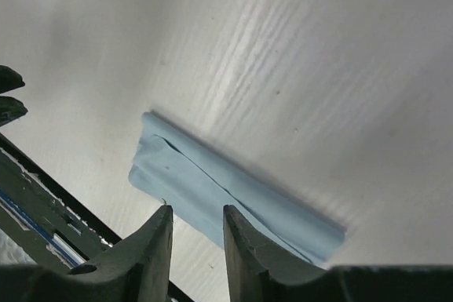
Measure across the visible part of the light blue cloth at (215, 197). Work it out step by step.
Actual span ≈ 13.6 cm
Opposite edges: (137, 148), (320, 263)
Span in the image = √((320 - 137)² + (263 - 148)²) = 216 px
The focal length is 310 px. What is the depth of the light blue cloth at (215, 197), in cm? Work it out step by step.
Depth = focal length · actual span / span in the image = 310 · 13.6 / 216 = 19.5 cm
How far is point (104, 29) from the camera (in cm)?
18.8
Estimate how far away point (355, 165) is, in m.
0.146
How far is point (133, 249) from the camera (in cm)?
9.1
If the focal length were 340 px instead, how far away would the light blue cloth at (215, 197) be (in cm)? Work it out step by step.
Depth = focal length · actual span / span in the image = 340 · 13.6 / 216 = 21.4 cm
